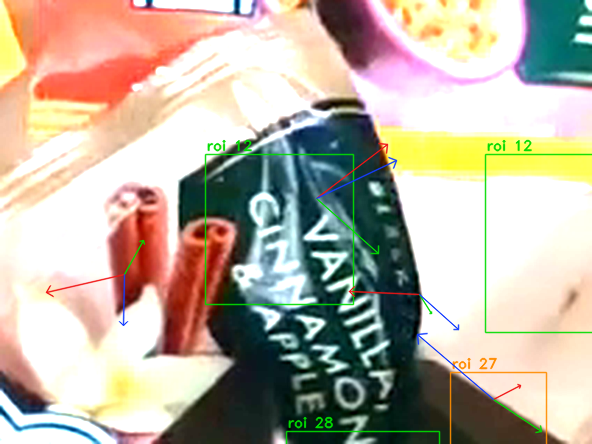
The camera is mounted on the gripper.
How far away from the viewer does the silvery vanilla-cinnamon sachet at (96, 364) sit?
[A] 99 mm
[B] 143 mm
[A] 99 mm
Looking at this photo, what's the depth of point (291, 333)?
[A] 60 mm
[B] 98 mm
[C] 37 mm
[B] 98 mm
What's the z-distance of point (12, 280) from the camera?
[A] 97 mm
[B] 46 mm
[A] 97 mm
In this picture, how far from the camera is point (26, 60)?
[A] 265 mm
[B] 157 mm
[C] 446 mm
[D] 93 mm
[D] 93 mm
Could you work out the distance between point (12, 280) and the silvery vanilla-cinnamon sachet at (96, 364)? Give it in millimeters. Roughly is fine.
13 mm.
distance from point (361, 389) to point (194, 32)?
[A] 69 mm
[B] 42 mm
[B] 42 mm
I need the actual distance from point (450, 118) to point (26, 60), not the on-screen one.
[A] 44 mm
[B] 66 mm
[A] 44 mm
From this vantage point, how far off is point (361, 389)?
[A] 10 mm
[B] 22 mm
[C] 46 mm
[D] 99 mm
[D] 99 mm
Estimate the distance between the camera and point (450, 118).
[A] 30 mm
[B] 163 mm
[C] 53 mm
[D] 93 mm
[D] 93 mm
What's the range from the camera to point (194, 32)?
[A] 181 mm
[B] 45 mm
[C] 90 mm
[C] 90 mm
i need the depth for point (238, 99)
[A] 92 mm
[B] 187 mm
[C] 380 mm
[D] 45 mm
[A] 92 mm
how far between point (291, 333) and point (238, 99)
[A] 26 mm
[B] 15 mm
[A] 26 mm
